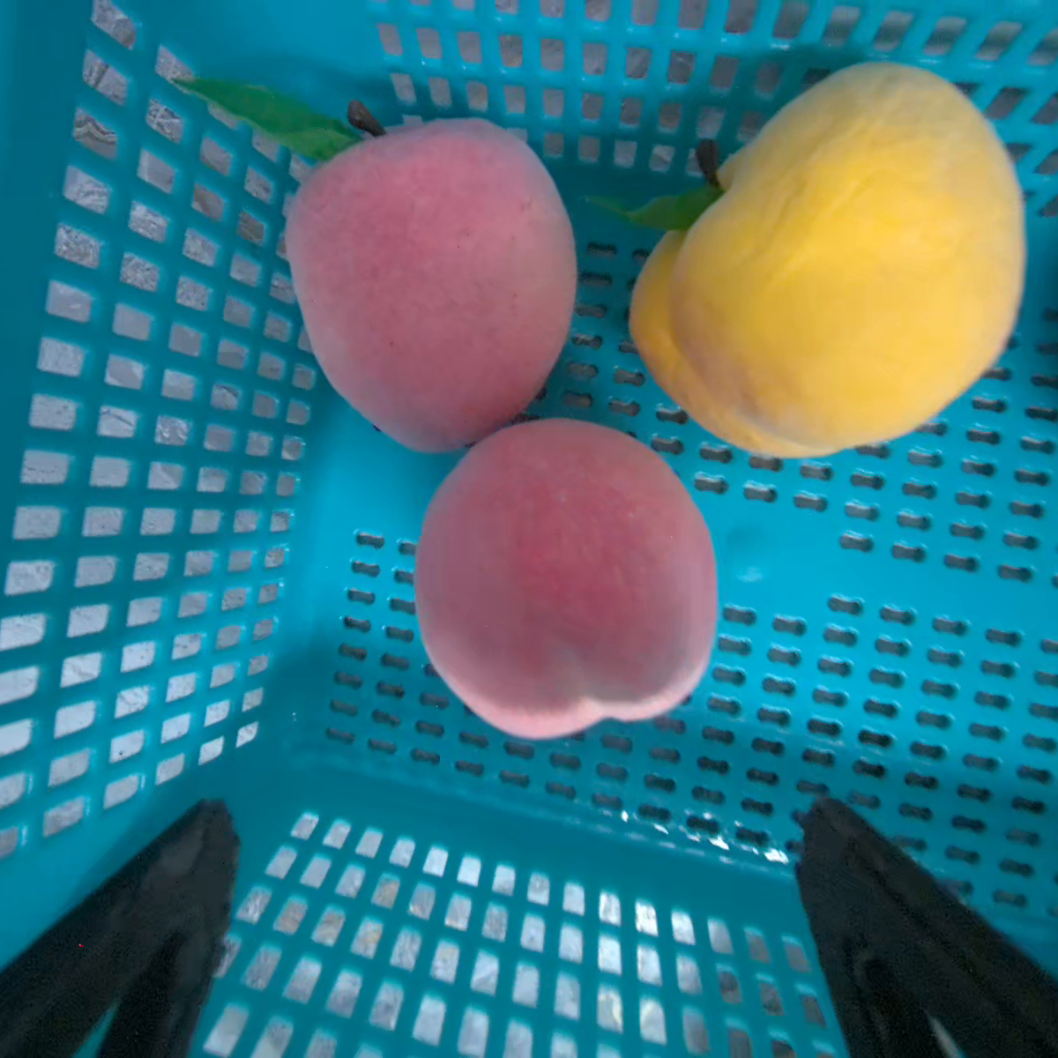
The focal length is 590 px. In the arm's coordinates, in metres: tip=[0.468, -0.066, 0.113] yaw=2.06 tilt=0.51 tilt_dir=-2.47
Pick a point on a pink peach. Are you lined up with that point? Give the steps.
Pink peach: pixel (563, 578)
Going straight down, the gripper lands at: (536, 753)
Offset right in the picture ≈ 0.006 m
Offset up in the picture ≈ 0.037 m
Picture right, in the arm's axes = (cos(yaw), sin(yaw)) = (cos(2.06), sin(2.06)) = (-0.470, 0.883)
Picture up, in the arm's axes = (-sin(yaw), cos(yaw)) = (-0.883, -0.470)
Move = offset right · picture right + offset up · picture up = 0.006 · (-0.470, 0.883) + 0.037 · (-0.883, -0.470) = (-0.035, -0.012) m
Target = tip + move = (0.468, -0.066) + (-0.035, -0.012) = (0.433, -0.078) m
Length of the move = √((-0.035)² + (-0.012)²) = 0.037 m
Lined up (within 0.02 m)? 0.037 ≥ 0.02, so no
